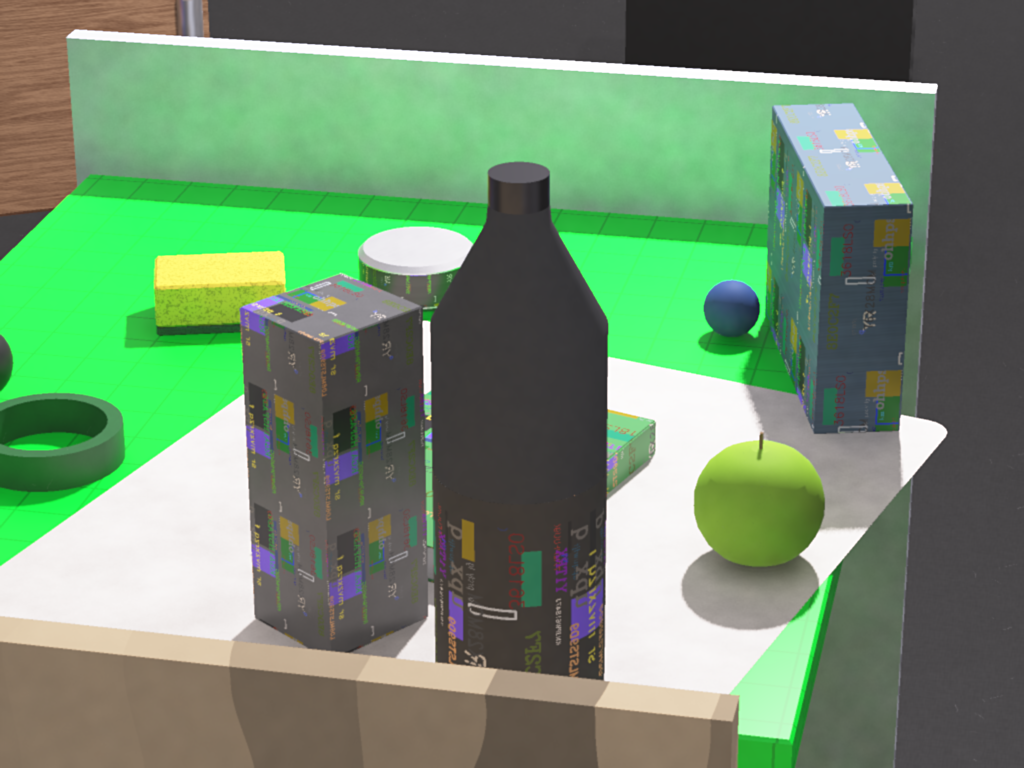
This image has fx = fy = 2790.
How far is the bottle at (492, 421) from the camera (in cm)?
137.9
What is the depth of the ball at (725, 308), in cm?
190.9
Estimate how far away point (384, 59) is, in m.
2.15
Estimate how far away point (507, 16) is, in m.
5.70
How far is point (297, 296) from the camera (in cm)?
150.8
